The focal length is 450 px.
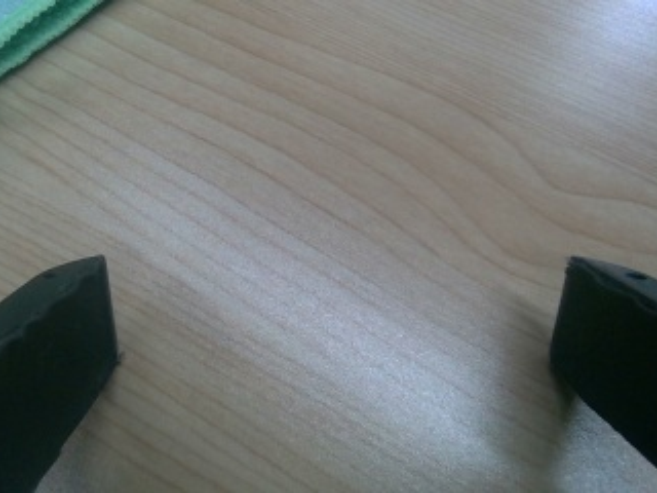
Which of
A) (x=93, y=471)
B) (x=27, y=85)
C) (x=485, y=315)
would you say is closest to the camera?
(x=93, y=471)

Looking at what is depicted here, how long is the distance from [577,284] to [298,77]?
93 millimetres

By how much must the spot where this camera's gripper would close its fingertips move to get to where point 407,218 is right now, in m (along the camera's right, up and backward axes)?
(0.020, 0.013, -0.001)

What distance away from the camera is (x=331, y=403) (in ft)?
0.305

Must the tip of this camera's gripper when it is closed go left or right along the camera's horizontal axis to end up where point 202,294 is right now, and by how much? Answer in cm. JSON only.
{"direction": "left", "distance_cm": 2.9}

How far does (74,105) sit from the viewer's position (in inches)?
4.81

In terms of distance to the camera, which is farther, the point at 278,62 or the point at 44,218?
the point at 278,62

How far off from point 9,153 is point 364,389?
11.1cm

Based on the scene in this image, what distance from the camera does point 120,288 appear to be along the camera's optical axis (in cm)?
10.0

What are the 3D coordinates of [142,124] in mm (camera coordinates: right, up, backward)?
(-52, 34, -121)

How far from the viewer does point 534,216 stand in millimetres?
117

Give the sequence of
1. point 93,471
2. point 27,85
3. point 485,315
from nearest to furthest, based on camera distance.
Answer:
point 93,471 < point 485,315 < point 27,85

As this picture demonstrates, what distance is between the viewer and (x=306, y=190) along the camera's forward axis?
0.379 feet

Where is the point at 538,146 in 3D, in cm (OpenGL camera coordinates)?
(5.7, 2.7, -12.7)

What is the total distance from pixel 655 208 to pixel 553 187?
26 mm

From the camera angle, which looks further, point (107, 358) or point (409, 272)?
point (409, 272)

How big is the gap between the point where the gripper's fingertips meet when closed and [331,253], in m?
0.007

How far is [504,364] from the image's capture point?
3.92 inches

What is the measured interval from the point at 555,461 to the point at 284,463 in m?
0.054

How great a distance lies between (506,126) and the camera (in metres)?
0.129

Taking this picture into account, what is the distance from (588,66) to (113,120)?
0.142m

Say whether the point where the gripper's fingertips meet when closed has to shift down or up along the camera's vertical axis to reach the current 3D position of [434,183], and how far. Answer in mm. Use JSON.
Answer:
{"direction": "up", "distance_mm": 23}

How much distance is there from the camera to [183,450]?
0.087 metres

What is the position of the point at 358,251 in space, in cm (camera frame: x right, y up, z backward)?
(0.7, -0.1, -10.9)

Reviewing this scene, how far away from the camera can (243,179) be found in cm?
11.6

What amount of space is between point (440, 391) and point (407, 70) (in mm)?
93

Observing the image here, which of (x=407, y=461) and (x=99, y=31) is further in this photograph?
(x=99, y=31)
